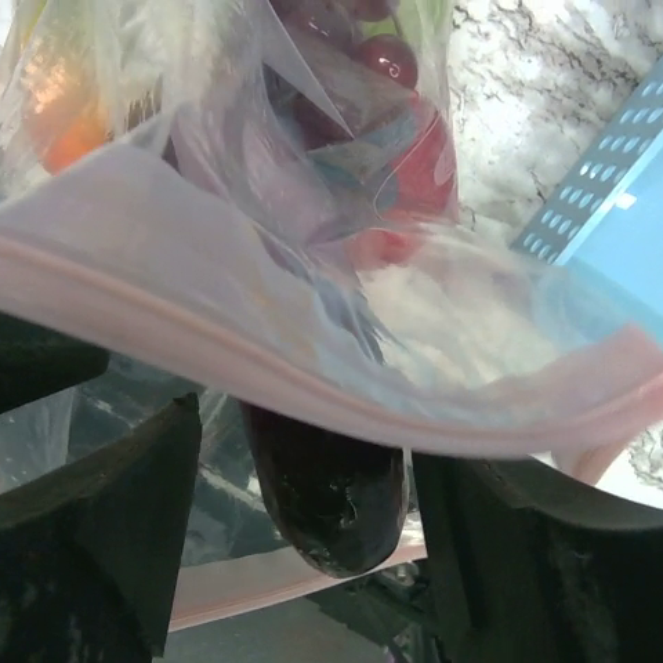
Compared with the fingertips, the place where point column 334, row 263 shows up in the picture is higher.
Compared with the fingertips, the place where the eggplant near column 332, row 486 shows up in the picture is lower.
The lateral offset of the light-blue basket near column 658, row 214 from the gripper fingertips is 19.3 centimetres right.
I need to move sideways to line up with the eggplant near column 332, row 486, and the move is 0.7 centimetres right.
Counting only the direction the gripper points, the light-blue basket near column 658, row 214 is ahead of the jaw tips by 16.6 centimetres.
